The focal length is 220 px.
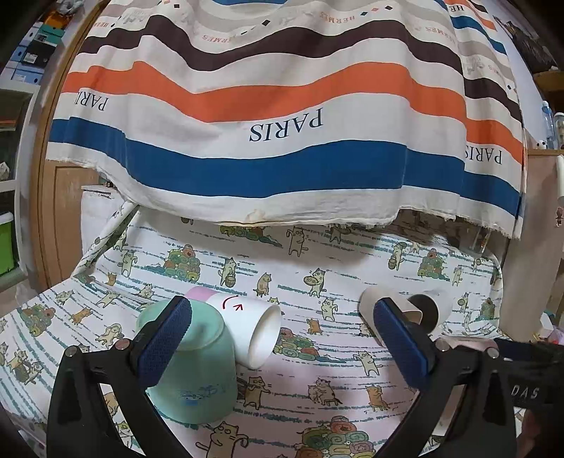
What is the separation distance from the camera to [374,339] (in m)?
0.298

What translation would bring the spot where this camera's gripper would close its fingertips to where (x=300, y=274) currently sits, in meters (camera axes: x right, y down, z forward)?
(0.035, 0.035, 0.250)

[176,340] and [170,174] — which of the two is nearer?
[176,340]

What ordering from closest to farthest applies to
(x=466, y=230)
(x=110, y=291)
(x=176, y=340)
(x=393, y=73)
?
(x=176, y=340) < (x=393, y=73) < (x=110, y=291) < (x=466, y=230)

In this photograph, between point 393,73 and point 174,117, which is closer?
point 393,73

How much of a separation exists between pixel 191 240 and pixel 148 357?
13.09 inches

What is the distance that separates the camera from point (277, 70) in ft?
0.955

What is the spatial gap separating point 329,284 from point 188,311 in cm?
31.3

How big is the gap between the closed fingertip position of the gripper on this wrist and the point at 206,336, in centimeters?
6.5

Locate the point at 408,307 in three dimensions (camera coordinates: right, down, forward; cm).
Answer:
(19.7, 11.2, 28.1)

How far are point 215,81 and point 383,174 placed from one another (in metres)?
0.327

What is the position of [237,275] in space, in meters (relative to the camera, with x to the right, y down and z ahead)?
(-0.077, 0.072, 0.379)

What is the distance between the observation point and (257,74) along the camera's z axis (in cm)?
29.3

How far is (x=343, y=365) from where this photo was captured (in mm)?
236

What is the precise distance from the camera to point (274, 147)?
1.017 ft

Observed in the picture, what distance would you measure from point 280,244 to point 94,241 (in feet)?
1.193

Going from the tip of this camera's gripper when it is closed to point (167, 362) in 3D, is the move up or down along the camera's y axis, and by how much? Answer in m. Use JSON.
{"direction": "down", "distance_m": 0.023}

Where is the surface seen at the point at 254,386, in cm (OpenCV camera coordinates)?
(-2.8, 15.9, 18.7)

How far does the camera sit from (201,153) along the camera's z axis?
313mm

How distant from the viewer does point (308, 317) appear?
34.4cm

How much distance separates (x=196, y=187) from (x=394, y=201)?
287 millimetres

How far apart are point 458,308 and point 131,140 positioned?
2.506ft

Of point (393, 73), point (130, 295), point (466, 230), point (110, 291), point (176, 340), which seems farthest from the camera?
point (466, 230)

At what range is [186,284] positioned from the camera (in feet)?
1.197

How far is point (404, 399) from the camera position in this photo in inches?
6.73

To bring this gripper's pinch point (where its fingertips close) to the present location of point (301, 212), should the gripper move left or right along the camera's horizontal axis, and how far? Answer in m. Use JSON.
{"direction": "right", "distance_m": 0.027}

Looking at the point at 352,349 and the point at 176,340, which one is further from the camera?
the point at 352,349
